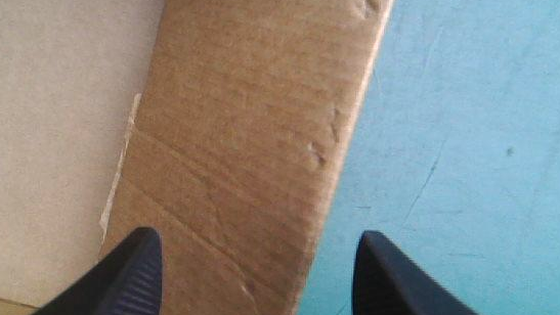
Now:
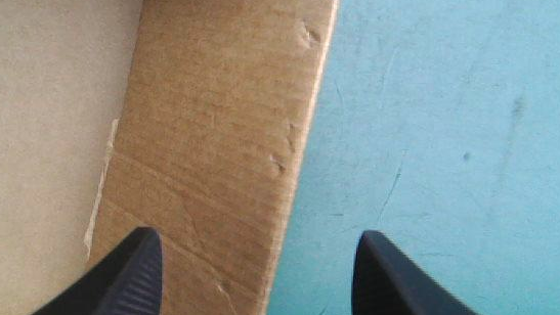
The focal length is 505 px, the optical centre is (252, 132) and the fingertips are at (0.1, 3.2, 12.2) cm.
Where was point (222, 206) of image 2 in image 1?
[250, 198]
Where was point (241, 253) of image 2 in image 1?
[269, 252]
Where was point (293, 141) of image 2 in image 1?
[337, 129]
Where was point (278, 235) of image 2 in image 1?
[314, 236]
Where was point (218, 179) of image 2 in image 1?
[247, 167]
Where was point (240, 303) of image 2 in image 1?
[265, 307]
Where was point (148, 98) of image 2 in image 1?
[174, 72]
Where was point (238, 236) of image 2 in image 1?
[266, 233]
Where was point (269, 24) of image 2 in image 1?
out of view
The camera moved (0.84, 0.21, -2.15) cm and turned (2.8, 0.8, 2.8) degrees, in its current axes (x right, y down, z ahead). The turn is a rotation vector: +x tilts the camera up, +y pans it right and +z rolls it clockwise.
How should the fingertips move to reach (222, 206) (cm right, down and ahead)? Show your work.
Same point in image 1: (250, 198)
Lens distortion: small
Corrected for the turn = (250, 198) rotated by (-2.8, -0.8, -2.8) degrees = (247, 223)
Parallax in x = 247 - 222 = 25 px
Pixels from centre = 247 - 252 = -5 px
Depth = (focal length * move right - pixels from centre * move ahead) / parallax = (505 * 0.84 - (-5) * (-2.15)) / 25 = (424.2 - 10.75) / 25 = 413.45 / 25 = 16.5 cm
Right of the camera = (x - centre x) * depth / focal length = (222 - 252) * 16.5 / 505 = -1.0 cm
Down from the camera = (y - centre y) * depth / focal length = (206 - 132) * 16.5 / 505 = 2.4 cm
Offset = (right, down, depth) - fingertips = (-1.0, 2.4, 16.5) - (0.1, 3.2, 12.2) = (-1.1, -0.8, 4.3) cm
Between the fingers? no
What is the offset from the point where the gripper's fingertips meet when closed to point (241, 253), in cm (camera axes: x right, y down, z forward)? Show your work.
Same point in image 1: (269, 252)
Lens distortion: small
Corrected for the turn = (269, 252) rotated by (-2.8, -0.8, -2.8) degrees = (269, 278)
Parallax in x = 269 - 241 = 28 px
Pixels from centre = 269 - 252 = 17 px
Depth = (focal length * move right - pixels from centre * move ahead) / parallax = (505 * 0.84 - 17 * (-2.15)) / 28 = (424.2 - (-36.55)) / 28 = 460.75 / 28 = 16.5 cm
Right of the camera = (x - centre x) * depth / focal length = (241 - 252) * 16.5 / 505 = -0.4 cm
Down from the camera = (y - centre y) * depth / focal length = (253 - 132) * 16.5 / 505 = 4.0 cm
Offset = (right, down, depth) - fingertips = (-0.4, 4.0, 16.5) - (0.1, 3.2, 12.2) = (-0.5, 0.8, 4.3) cm
Between the fingers? no
